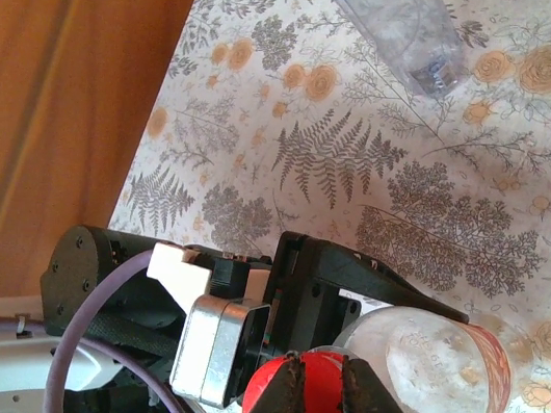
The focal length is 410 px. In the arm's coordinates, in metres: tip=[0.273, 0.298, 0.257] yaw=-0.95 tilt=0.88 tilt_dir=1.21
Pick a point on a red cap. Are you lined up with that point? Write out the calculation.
Red cap: at (322, 412)
Where the gripper would land if it went straight down: (330, 378)
Offset right in the picture ≈ -0.002 m
Offset up in the picture ≈ -0.008 m
Picture right, in the arm's axes = (cos(yaw), sin(yaw)) = (cos(-0.95), sin(-0.95)) = (0.582, -0.813)
Picture up, in the arm's axes = (-sin(yaw), cos(yaw)) = (0.813, 0.582)
Move = offset right * picture right + offset up * picture up = -0.002 * (0.582, -0.813) + (-0.008) * (0.813, 0.582) = (-0.008, -0.003) m
Goal = tip + move = (0.273, 0.298) + (-0.008, -0.003) = (0.265, 0.295) m
Length of the move = sqrt((-0.008)^2 + (-0.003)^2) = 0.009 m
Lined up (within 0.02 m)? 0.009 < 0.02, so yes
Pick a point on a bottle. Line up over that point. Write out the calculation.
Bottle: at (438, 377)
Where the gripper would land if it went straight down: (330, 378)
Offset right in the picture ≈ 0.002 m
Offset up in the picture ≈ -0.005 m
Picture right, in the arm's axes = (cos(yaw), sin(yaw)) = (cos(-0.95), sin(-0.95)) = (0.582, -0.813)
Picture up, in the arm's axes = (-sin(yaw), cos(yaw)) = (0.813, 0.582)
Move = offset right * picture right + offset up * picture up = 0.002 * (0.582, -0.813) + (-0.005) * (0.813, 0.582) = (-0.003, -0.005) m
Goal = tip + move = (0.273, 0.298) + (-0.003, -0.005) = (0.270, 0.293) m
Length of the move = sqrt((-0.003)^2 + (-0.005)^2) = 0.006 m
Lined up to begin with (within 0.02 m)? 0.006 < 0.02, so yes
